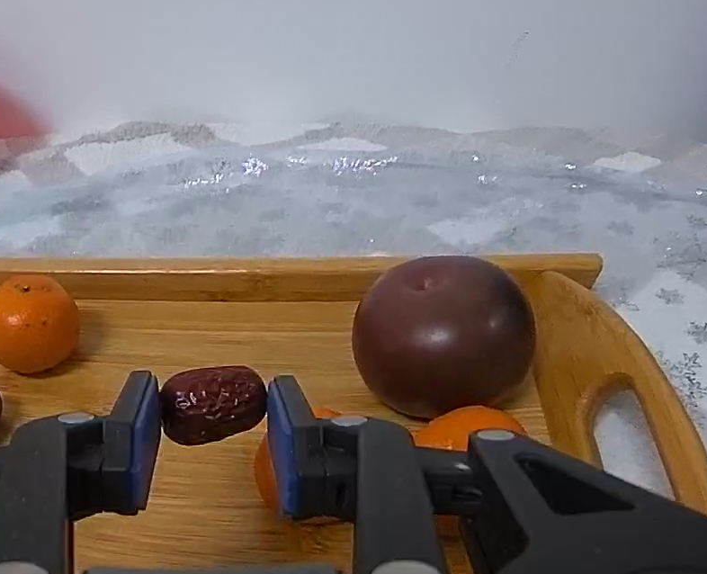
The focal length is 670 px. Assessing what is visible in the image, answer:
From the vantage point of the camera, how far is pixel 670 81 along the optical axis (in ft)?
1.90

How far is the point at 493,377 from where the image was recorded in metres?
0.22

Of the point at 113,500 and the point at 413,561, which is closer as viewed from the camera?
the point at 413,561

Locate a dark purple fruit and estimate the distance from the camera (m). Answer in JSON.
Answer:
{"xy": [442, 334], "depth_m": 0.221}

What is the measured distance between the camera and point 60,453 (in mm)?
82

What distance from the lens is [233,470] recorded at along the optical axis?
221 millimetres

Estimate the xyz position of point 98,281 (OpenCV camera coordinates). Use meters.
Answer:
(-0.117, -0.002, 0.294)

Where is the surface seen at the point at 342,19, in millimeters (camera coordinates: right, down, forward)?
(-4, -231, 552)

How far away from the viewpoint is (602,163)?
481mm

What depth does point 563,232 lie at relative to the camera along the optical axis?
37.7cm

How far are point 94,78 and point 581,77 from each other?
458mm

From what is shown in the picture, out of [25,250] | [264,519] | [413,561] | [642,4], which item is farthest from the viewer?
[642,4]

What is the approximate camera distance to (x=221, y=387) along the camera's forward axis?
134 millimetres

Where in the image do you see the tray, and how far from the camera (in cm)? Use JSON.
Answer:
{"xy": [636, 345], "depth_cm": 22.6}

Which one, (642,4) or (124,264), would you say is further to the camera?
(642,4)

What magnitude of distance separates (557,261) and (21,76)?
52.6cm

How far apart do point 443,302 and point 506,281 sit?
2.5 cm

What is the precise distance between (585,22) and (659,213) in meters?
0.24

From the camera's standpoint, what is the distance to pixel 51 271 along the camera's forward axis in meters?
0.29
